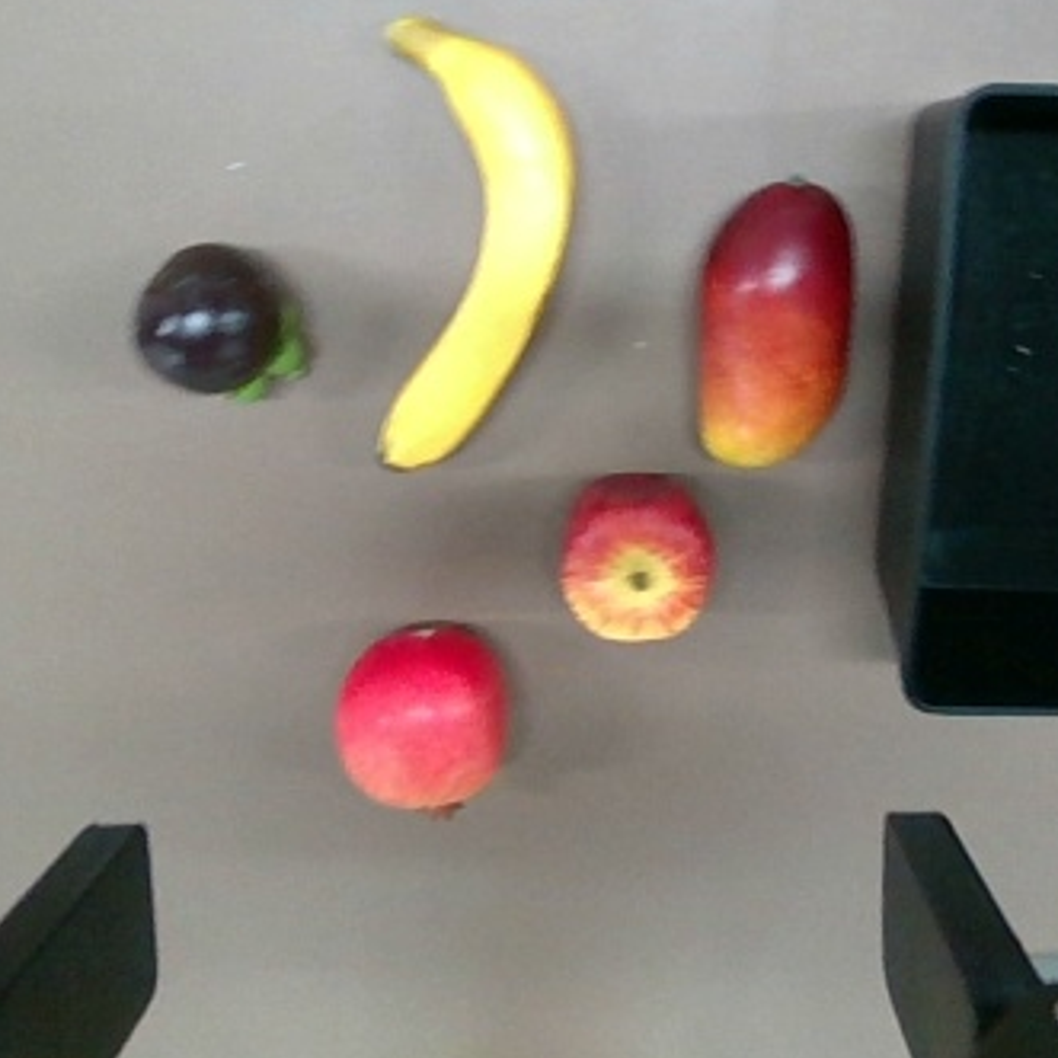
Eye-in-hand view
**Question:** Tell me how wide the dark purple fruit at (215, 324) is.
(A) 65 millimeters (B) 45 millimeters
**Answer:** (A) 65 millimeters

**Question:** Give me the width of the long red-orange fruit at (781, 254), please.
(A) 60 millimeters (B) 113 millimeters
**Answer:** (A) 60 millimeters

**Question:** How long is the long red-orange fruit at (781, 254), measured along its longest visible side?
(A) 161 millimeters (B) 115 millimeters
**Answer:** (B) 115 millimeters

